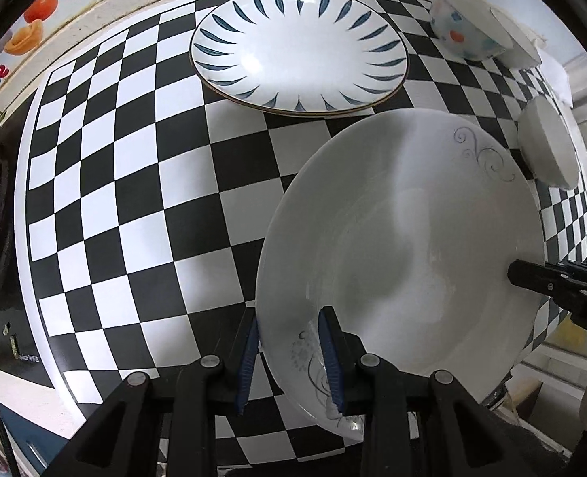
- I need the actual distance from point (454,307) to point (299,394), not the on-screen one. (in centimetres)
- Close to 12.6 cm.
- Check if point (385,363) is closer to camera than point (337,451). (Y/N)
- Y.
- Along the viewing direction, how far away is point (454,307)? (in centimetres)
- Close to 15.0 cm.
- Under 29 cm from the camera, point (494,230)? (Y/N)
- Y.
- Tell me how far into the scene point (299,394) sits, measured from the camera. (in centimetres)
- Roughly 11.4 cm from the viewpoint.
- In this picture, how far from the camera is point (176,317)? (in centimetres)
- I'd estimate 15.5 cm.
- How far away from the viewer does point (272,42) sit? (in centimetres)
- Roughly 17.1 cm.
